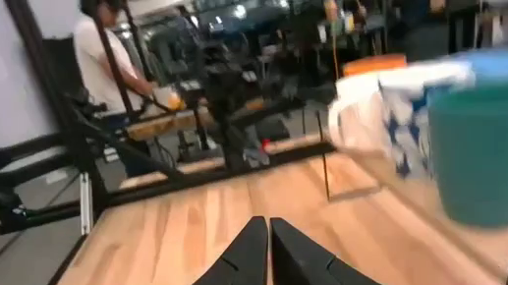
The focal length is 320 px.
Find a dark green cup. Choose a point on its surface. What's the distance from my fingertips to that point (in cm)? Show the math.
Where the fingertips would meet: at (276, 229), depth ≈ 10.9 cm
Dark green cup: at (492, 121), depth ≈ 21.0 cm
Forward = object depth - fingertip depth = 21.0 - 10.9 = 10.1 cm
Right of the fingertips ≈ 15.4 cm
Down from the fingertips ≈ -5.4 cm
Distance = √(forward² + right² + down²) = √(10.1² + 15.4² + (-5.4)²) = 19.2 cm
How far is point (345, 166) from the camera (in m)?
0.741
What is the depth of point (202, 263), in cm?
52.6
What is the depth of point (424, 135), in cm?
29.8
